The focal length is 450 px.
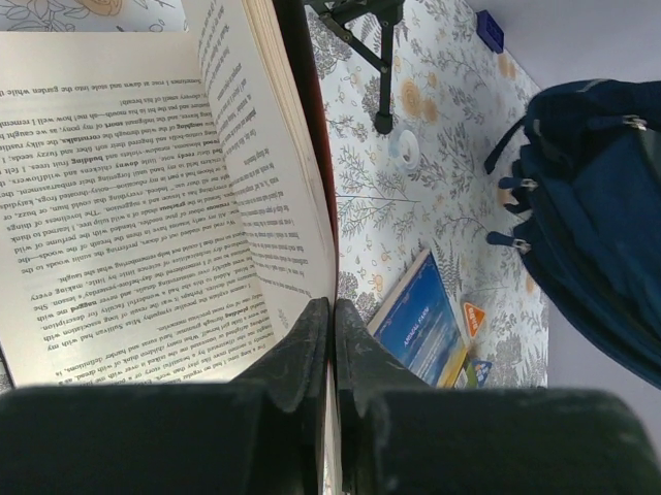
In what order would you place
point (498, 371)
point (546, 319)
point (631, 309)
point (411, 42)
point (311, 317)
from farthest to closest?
point (546, 319) → point (498, 371) → point (411, 42) → point (631, 309) → point (311, 317)

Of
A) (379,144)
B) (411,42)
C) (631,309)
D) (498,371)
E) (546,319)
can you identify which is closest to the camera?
(631,309)

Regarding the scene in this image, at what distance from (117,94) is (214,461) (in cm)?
26.4

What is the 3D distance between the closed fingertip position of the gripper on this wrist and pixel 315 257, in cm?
2.0

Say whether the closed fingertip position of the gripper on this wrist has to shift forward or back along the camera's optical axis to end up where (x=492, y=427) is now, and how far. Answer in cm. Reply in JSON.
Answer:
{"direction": "back", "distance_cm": 11.7}

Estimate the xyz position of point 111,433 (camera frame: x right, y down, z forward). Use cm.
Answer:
(-1.6, 1.4, 3.2)

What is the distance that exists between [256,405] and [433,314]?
0.47m

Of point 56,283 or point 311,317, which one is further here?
point 56,283

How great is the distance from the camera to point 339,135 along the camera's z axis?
15.32 inches

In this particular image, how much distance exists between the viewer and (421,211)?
0.49 meters

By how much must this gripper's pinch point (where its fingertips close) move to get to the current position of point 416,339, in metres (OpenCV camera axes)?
(0.089, 0.076, 0.311)

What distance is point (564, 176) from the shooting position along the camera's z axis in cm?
35.2

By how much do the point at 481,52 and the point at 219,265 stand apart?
0.52 meters

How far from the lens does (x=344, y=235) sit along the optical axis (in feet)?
1.28

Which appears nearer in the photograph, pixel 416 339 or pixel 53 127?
pixel 53 127

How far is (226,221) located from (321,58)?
0.18m

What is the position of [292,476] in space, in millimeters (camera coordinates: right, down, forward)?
(-5, 30, 57)

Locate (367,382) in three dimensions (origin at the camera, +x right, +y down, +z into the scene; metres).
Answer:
(0.006, 0.024, 0.078)

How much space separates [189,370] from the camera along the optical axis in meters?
0.27

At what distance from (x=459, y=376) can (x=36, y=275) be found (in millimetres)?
457

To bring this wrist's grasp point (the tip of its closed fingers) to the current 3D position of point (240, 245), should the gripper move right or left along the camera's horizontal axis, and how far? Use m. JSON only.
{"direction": "left", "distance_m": 0.059}

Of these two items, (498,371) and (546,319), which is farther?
(546,319)

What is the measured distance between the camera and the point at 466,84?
0.58m

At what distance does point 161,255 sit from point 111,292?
3.4 centimetres

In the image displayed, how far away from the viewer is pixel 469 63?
0.59m

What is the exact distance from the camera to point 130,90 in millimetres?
254

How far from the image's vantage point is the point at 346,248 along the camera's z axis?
394 millimetres
